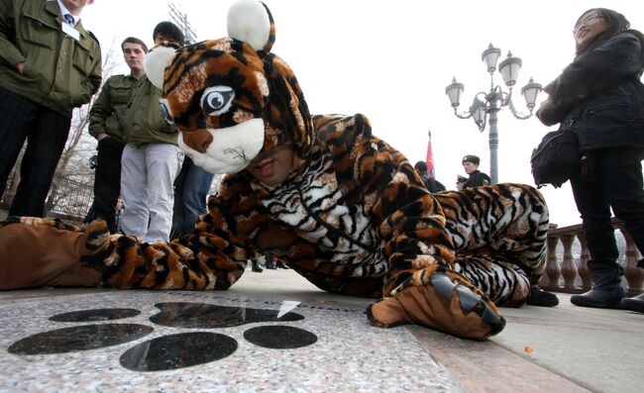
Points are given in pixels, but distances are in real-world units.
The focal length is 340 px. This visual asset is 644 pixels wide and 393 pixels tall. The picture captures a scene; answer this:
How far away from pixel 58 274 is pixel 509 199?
187 centimetres

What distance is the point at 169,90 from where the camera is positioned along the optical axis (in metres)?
1.10

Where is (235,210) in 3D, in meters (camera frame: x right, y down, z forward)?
(-0.38, 0.06, 1.52)

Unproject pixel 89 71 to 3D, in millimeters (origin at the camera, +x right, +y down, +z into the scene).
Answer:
(-1577, -848, 2342)

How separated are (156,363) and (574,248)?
17.3 feet

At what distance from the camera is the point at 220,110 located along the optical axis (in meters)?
1.06

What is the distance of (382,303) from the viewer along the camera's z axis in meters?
0.93

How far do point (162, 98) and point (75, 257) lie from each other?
0.72 metres

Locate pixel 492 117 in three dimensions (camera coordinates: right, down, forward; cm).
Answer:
(347, -161, 701)

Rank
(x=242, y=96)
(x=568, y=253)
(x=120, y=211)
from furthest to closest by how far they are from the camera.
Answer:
(x=120, y=211) → (x=568, y=253) → (x=242, y=96)

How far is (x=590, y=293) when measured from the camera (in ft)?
7.18

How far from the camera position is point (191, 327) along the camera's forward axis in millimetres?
742

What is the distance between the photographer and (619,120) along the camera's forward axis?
187 cm

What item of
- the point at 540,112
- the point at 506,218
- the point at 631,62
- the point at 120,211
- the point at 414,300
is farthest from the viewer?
the point at 120,211

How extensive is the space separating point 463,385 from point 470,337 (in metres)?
0.35

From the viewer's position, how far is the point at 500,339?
2.92 feet

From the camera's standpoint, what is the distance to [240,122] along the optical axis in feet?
3.55

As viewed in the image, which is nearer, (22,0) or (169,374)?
(169,374)

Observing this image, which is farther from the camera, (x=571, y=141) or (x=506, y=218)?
(x=571, y=141)

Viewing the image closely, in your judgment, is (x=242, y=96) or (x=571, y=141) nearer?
(x=242, y=96)

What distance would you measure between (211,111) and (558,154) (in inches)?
79.4

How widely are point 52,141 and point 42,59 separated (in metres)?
0.48

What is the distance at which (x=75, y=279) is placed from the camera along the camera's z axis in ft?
4.40
